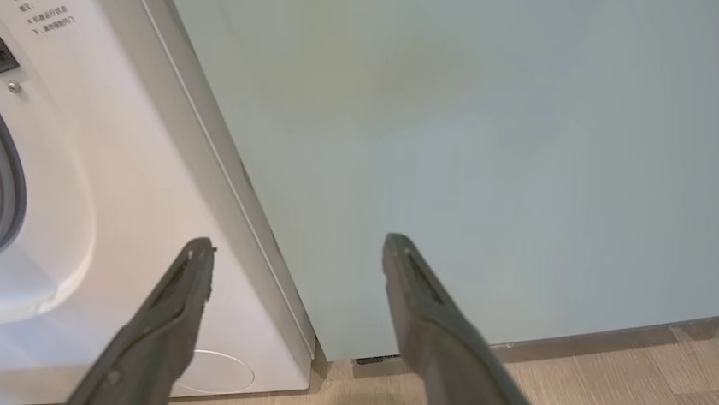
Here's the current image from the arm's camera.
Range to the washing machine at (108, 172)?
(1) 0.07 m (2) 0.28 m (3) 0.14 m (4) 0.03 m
(2)

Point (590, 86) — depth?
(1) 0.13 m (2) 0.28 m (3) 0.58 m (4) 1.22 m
(2)

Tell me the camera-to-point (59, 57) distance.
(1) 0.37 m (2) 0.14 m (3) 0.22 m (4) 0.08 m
(3)

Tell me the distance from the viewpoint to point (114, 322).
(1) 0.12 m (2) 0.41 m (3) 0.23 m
(2)

